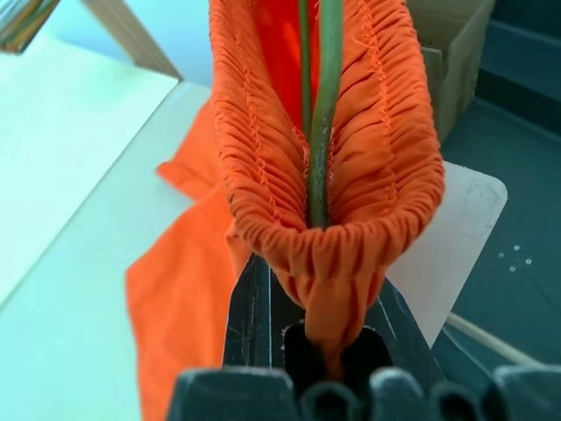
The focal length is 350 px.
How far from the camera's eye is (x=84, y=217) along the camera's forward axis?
0.34 meters

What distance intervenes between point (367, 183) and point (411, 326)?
2.8 centimetres

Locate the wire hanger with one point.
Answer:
[319, 132]

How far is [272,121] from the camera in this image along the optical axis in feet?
0.26

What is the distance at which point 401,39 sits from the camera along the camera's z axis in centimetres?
7.6

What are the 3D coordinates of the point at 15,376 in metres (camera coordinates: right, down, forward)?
(-0.218, 0.140, 0.282)

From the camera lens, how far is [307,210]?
0.07 meters

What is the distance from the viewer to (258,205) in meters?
0.06

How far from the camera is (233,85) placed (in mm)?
80

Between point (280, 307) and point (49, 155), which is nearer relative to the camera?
point (280, 307)

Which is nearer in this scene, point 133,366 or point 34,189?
point 133,366

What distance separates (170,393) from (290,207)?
0.19 m

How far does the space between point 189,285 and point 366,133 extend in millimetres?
199

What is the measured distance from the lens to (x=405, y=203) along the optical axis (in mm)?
61

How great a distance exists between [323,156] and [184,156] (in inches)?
9.91

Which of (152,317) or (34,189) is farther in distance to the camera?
(34,189)

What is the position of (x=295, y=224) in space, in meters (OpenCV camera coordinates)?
(0.004, 0.003, 0.068)

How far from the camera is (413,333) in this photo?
5.9cm
